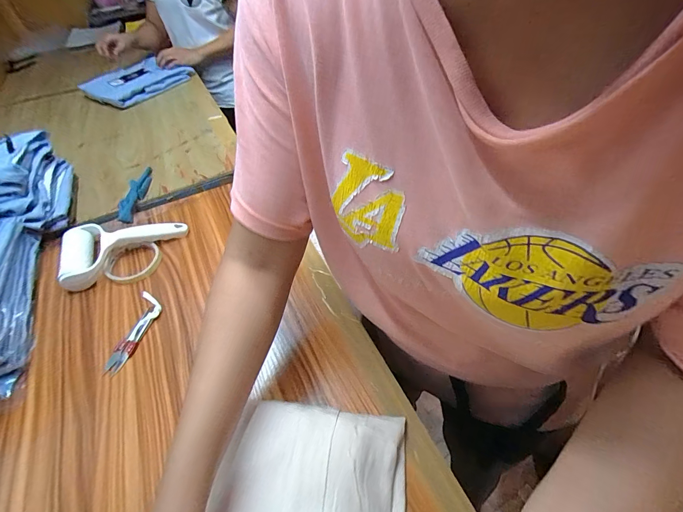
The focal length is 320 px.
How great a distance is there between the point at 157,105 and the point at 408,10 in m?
1.026

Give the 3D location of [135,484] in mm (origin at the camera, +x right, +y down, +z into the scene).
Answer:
(-217, 241, 342)

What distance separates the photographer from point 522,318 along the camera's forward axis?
19.5 centimetres

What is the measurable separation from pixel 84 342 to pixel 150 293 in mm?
103

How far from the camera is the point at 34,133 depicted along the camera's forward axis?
2.072 ft

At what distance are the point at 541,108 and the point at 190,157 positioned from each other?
2.450 feet

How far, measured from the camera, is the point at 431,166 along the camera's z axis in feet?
0.648

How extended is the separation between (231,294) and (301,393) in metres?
0.169

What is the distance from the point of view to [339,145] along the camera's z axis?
0.224 meters

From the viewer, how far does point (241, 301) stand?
0.307 m

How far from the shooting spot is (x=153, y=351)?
1.464 ft

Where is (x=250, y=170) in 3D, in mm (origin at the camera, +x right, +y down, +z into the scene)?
(-76, -72, 271)

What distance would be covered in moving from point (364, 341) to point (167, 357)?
26.7cm

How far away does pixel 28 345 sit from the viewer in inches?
17.50

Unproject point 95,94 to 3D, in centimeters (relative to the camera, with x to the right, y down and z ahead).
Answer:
(-72.9, -47.8, 96.2)

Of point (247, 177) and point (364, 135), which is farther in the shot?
point (247, 177)

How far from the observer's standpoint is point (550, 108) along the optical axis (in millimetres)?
158

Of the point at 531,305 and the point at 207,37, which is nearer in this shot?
the point at 531,305

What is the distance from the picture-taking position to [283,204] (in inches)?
11.01

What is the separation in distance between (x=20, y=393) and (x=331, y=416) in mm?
399

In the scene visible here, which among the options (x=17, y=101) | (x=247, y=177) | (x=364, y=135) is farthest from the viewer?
(x=17, y=101)

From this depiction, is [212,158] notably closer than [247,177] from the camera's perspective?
No

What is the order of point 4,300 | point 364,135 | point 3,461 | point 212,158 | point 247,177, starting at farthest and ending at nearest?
point 212,158, point 4,300, point 3,461, point 247,177, point 364,135
